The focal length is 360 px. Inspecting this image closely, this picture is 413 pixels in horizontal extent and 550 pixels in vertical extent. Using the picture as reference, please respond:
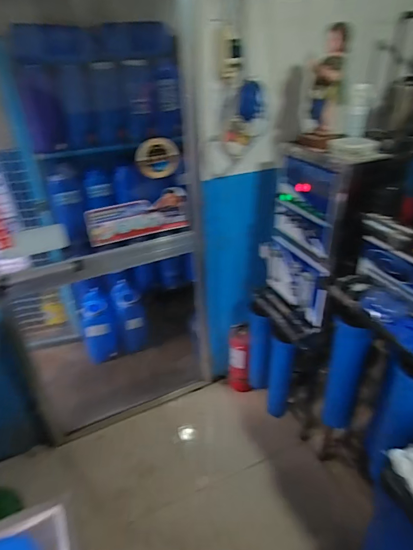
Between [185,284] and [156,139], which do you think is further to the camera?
[185,284]

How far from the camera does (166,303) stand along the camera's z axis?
101.84 inches

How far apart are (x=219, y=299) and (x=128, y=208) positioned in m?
0.65

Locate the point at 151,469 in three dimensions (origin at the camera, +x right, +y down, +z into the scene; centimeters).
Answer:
(-27.3, 97.0, 178.7)

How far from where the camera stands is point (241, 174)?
1488 millimetres

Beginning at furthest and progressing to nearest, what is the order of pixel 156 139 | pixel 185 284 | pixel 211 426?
pixel 185 284 → pixel 211 426 → pixel 156 139

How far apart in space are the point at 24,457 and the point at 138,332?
0.84 metres

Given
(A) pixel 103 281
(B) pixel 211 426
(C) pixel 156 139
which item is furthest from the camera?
(A) pixel 103 281

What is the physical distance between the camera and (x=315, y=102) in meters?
1.28

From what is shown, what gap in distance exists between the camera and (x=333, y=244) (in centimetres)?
126.0

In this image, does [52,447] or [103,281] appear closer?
[52,447]

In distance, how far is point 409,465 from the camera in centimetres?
85.0

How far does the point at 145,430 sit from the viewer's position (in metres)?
1.86

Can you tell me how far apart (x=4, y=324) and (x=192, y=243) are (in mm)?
826

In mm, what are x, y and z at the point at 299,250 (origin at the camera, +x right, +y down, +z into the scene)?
(367, -98, 1415)

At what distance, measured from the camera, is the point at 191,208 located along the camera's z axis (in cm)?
152.8

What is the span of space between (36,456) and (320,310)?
1.49 meters

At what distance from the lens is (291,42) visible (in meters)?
1.20

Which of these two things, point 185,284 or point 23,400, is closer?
point 23,400

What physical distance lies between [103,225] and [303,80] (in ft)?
2.96

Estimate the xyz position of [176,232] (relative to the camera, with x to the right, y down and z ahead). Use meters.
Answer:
(-0.129, -0.184, 1.561)

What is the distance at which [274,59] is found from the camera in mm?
1249

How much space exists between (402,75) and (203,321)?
53.00 inches
